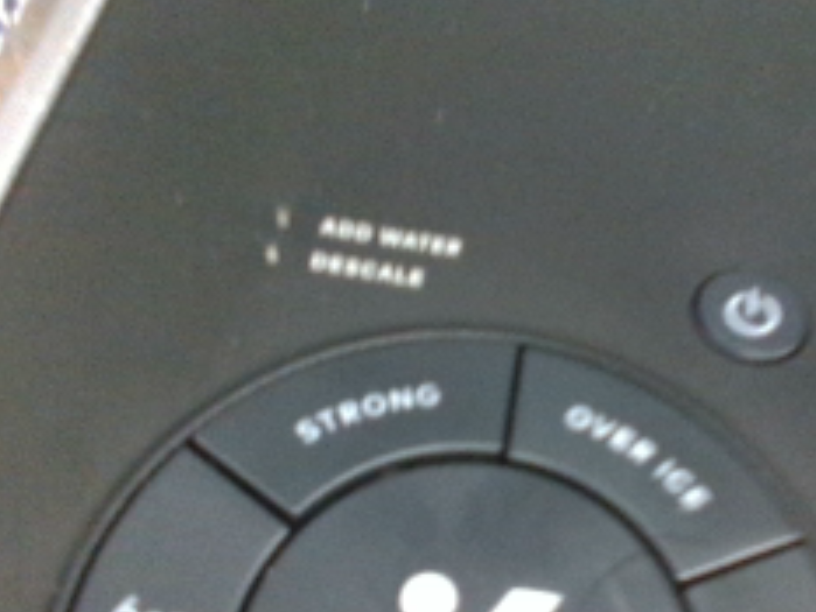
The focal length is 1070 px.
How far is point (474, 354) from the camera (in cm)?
10.5
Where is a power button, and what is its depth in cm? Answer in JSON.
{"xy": [751, 316], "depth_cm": 11.3}
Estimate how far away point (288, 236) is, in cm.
11.1
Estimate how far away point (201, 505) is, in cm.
9.4
